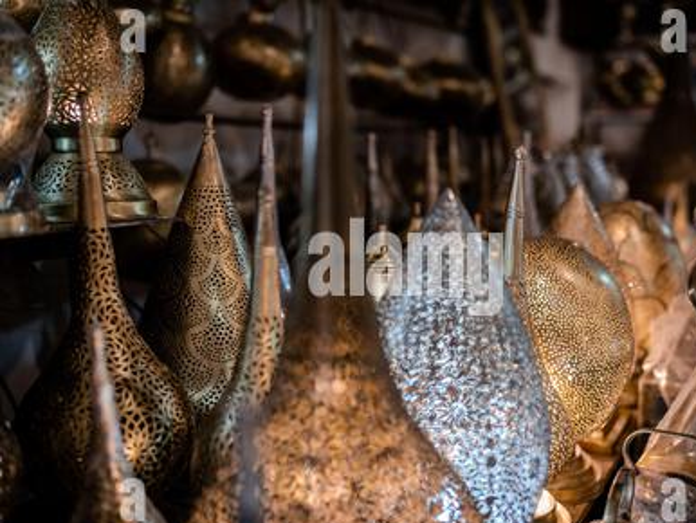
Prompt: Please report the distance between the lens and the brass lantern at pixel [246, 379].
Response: 142 cm

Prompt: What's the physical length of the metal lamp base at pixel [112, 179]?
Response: 16 cm

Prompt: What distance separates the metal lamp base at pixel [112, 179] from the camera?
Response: 170 cm

